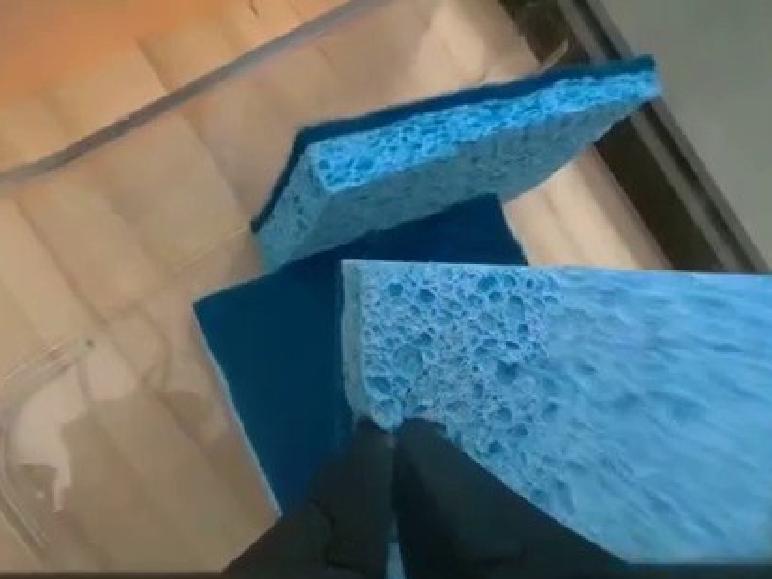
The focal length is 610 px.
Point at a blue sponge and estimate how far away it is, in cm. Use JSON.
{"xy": [383, 167], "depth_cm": 13.4}
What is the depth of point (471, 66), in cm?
22.2
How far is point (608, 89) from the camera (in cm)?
15.7
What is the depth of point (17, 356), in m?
0.17
